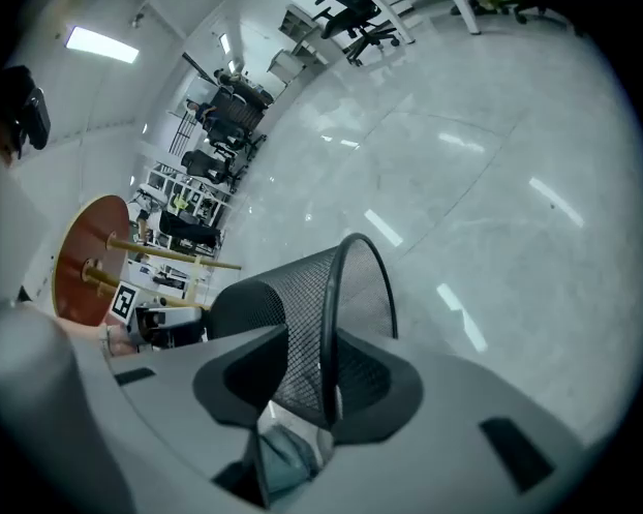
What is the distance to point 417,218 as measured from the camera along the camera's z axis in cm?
28.3

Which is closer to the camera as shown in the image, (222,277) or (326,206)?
(326,206)

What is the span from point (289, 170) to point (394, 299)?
88.2cm

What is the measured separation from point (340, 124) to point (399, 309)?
0.800m

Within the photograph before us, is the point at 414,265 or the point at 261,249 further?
the point at 261,249

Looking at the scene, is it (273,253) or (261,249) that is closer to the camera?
(273,253)

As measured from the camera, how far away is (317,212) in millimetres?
513

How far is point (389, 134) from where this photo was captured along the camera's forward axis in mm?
385

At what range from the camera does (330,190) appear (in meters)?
0.504

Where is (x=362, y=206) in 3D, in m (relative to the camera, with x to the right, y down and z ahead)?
(0.106, -0.131, 0.390)

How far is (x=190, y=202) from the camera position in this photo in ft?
8.674

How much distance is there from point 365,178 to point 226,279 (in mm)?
1157

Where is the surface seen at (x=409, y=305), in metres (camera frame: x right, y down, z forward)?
(0.155, 0.085, 0.250)

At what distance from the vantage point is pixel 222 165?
2.225 m

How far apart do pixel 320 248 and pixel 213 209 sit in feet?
12.437

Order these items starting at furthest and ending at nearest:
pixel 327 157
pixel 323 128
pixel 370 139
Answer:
pixel 323 128 → pixel 327 157 → pixel 370 139

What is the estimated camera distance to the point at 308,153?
2.421 ft

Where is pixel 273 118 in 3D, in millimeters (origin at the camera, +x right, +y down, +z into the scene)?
(-938, -2834, 2471)

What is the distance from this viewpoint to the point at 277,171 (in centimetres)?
101.9

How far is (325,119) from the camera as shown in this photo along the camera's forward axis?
76.1cm

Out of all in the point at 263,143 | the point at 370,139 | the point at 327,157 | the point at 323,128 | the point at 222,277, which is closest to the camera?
the point at 370,139

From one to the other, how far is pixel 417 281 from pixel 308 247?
12.88 inches

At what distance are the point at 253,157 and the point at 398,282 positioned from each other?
338.2cm
